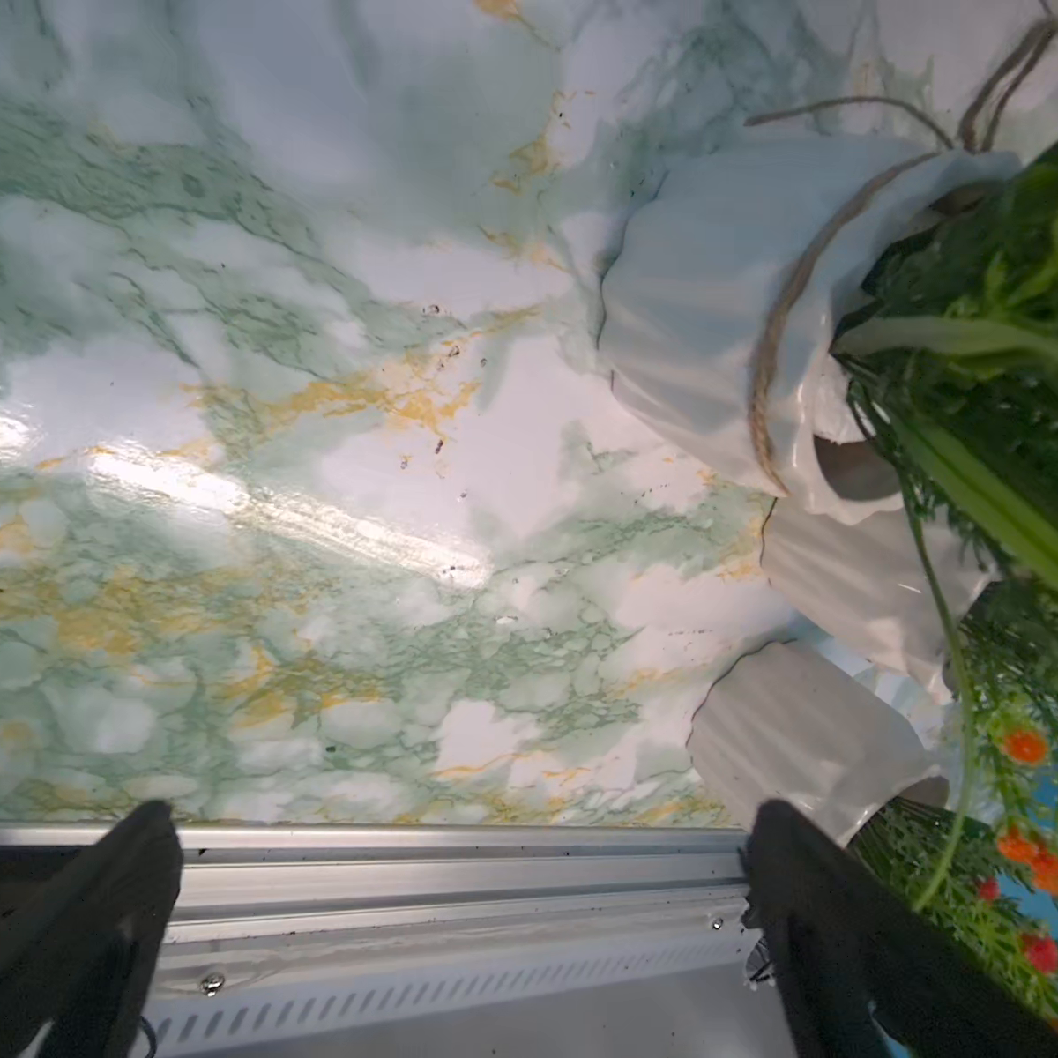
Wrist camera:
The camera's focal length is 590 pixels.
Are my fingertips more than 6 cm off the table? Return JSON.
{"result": true}
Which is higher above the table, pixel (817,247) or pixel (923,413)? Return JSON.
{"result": "pixel (923,413)"}
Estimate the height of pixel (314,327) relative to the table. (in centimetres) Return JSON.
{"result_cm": 0.0}
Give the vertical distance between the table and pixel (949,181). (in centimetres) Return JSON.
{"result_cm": 7.9}
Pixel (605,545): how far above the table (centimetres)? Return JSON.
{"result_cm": 0.0}
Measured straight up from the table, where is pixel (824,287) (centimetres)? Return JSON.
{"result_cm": 7.5}
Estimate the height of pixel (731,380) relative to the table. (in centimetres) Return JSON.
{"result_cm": 6.0}
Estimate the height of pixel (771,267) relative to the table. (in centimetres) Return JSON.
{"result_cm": 6.1}
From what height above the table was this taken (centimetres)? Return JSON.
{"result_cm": 17.2}
